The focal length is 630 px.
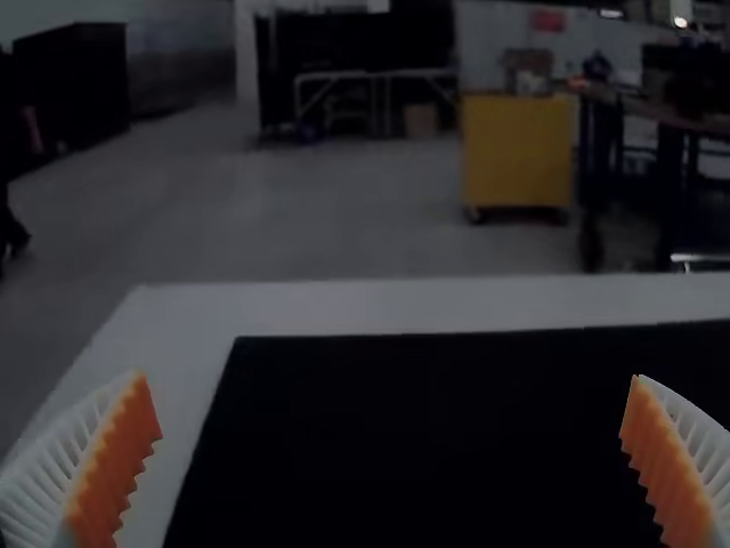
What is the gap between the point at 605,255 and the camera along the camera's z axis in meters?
3.457

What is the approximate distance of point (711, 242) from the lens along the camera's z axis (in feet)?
11.440

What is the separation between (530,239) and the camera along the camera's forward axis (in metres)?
3.749

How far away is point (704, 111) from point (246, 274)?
2693 mm

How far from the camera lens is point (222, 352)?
84.9 cm

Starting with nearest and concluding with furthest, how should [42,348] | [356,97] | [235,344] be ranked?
[235,344] → [42,348] → [356,97]

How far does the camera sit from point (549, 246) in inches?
143.07

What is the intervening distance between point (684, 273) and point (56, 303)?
9.681 feet

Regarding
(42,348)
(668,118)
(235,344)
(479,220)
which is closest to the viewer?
(235,344)

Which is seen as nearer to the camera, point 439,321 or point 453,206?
point 439,321

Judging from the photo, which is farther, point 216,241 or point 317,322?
point 216,241

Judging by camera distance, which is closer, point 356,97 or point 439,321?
point 439,321

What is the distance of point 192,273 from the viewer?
321.4 centimetres

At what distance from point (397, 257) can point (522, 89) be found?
1.442 m

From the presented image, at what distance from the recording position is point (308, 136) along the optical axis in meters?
6.476

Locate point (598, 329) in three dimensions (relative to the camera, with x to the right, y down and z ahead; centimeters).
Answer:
(30.9, 6.6, 90.6)

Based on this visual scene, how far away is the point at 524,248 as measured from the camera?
359.2 centimetres

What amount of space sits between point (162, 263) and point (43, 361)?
3.745 feet

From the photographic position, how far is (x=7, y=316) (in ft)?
8.967

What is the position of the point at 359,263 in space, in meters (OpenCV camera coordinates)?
(-0.176, -0.117, 3.322)

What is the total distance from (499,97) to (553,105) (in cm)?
35.9

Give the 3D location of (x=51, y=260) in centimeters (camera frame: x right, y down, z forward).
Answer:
(-219.8, -15.8, 349.5)

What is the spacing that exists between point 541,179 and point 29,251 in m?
3.541
